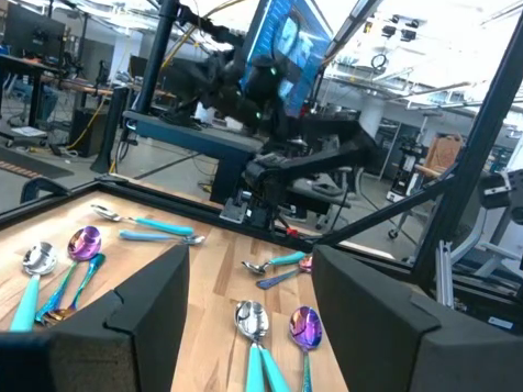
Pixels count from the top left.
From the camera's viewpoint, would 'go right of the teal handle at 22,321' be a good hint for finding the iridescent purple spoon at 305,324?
yes
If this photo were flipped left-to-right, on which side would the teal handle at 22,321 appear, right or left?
right
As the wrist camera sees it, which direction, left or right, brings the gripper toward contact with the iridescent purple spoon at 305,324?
right
